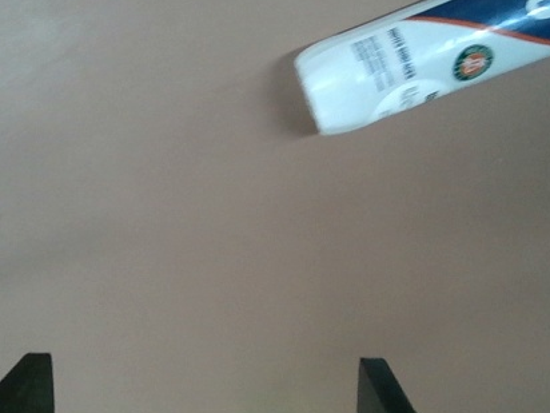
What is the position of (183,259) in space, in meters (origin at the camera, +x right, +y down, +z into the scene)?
(-0.091, 0.053, 0.511)

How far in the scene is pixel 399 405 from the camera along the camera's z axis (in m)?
0.12

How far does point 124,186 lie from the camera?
0.48 meters

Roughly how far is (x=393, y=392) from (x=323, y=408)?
503mm

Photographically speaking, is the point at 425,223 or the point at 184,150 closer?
the point at 184,150

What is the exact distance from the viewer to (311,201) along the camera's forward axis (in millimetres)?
494

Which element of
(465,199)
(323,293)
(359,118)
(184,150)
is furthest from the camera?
(323,293)

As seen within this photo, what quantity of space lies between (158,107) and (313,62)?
0.14m

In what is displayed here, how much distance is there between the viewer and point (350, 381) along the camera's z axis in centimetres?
58.5

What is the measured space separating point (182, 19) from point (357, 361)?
39.5 centimetres

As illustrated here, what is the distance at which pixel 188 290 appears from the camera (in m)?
0.53

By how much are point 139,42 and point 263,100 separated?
11.7 centimetres

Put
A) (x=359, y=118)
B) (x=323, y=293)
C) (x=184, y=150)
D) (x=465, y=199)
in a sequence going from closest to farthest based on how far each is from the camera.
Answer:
(x=359, y=118)
(x=184, y=150)
(x=465, y=199)
(x=323, y=293)

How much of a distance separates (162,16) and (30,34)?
0.371 ft

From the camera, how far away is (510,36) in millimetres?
373

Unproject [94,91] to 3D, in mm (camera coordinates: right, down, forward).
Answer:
(-158, -100, 439)

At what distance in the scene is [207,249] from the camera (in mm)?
508

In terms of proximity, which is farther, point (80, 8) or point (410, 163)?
point (410, 163)

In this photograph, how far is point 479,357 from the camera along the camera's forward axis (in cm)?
58.1

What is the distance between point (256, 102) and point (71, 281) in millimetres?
261

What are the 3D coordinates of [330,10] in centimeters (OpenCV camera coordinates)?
(4.5, -16.2, 42.6)

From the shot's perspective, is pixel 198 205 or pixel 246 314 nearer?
pixel 198 205

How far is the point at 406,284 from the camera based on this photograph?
1.763 ft
